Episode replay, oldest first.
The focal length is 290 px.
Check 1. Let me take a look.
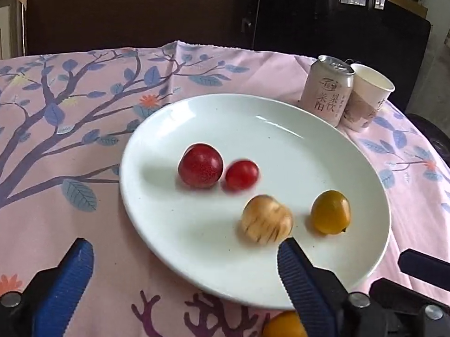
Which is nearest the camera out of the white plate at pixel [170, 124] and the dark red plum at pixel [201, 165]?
The dark red plum.
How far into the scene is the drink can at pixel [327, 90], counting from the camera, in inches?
13 in.
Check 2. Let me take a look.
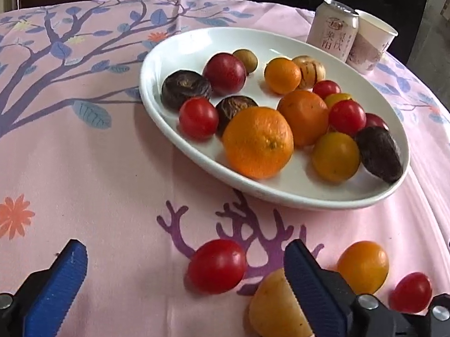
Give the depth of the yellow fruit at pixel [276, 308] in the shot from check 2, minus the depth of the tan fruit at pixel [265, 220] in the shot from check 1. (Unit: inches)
-4 in.
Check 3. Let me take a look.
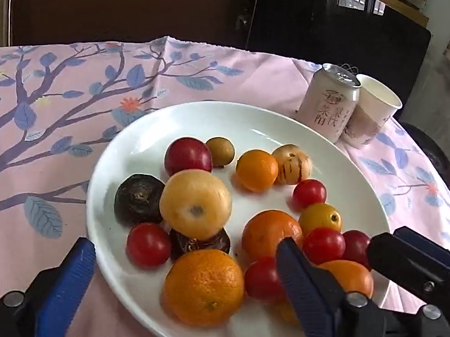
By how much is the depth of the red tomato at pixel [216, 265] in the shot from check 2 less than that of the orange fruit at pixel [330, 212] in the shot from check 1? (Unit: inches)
3 in.
